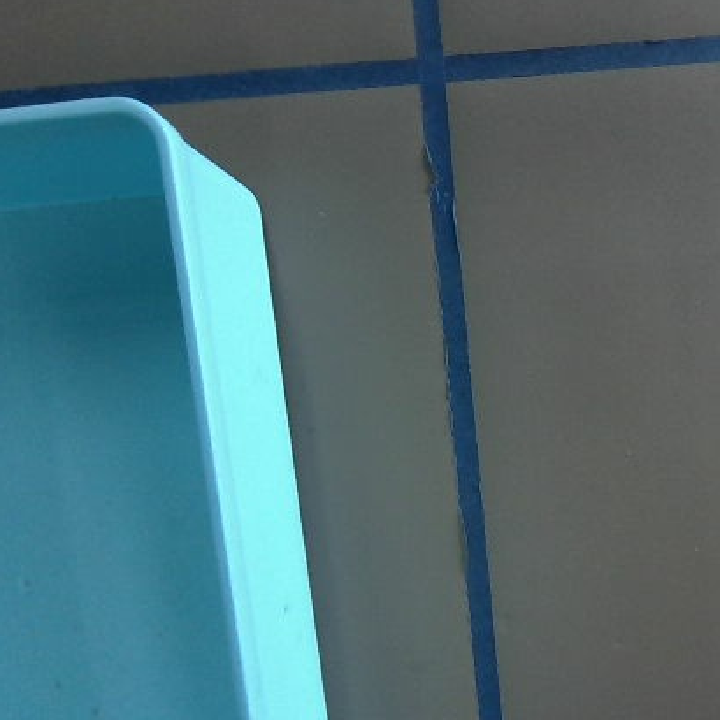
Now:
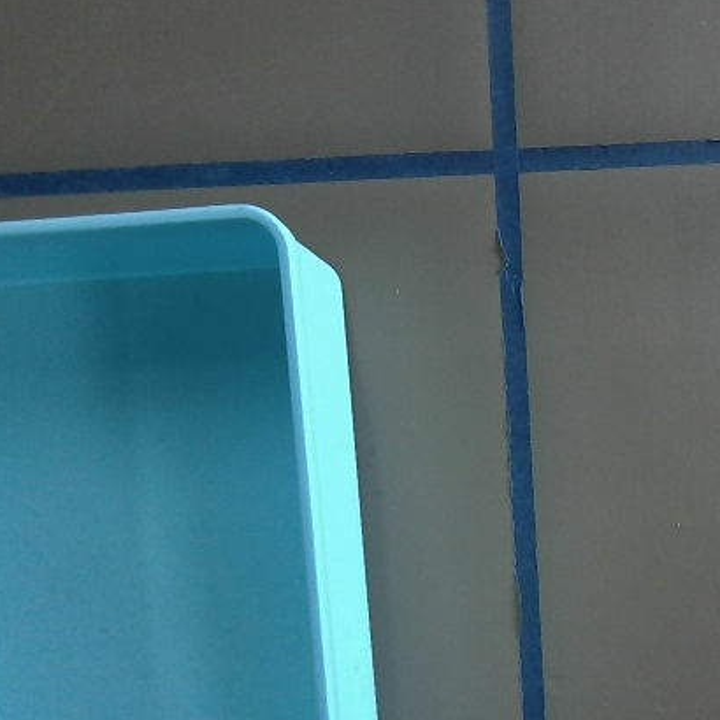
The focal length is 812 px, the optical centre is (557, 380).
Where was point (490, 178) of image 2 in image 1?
[415, 89]
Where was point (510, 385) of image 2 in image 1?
[445, 311]
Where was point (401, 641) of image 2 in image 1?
[342, 585]
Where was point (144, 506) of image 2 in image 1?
[62, 451]
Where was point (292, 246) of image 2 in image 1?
[178, 146]
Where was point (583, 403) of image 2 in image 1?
[524, 328]
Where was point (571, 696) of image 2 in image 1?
[523, 635]
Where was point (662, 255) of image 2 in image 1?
[602, 167]
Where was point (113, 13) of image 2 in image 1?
out of view
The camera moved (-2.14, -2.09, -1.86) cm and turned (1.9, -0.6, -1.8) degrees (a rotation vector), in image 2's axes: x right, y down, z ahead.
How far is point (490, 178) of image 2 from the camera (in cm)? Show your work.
Same point in image 1: (415, 89)
Lens distortion: small
Corrected for the turn = (415, 89) rotated by (-1.9, 0.6, 1.8) degrees = (434, 115)
Parallax in y = 115 - 178 = -63 px
Pixels from centre = 115 - 380 = -265 px
Depth = (focal length * move down - pixels from centre * move ahead) / parallax = (812 * (-2.09) - (-265) * (-1.86)) / (-63) = (-1697.08 - 492.9) / (-63) = -2189.98 / (-63) = 34.8 cm
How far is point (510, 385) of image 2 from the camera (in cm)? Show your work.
Same point in image 1: (445, 311)
Lens distortion: small
Corrected for the turn = (445, 311) rotated by (-1.9, 0.6, 1.8) degrees = (456, 335)
Parallax in x = 456 - 510 = -54 px
Pixels from centre = 456 - 557 = -101 px
Depth = (focal length * move right - pixels from centre * move ahead) / parallax = (812 * (-2.14) - (-101) * (-1.86)) / (-54) = (-1737.68 - 187.86) / (-54) = -1925.54 / (-54) = 35.7 cm
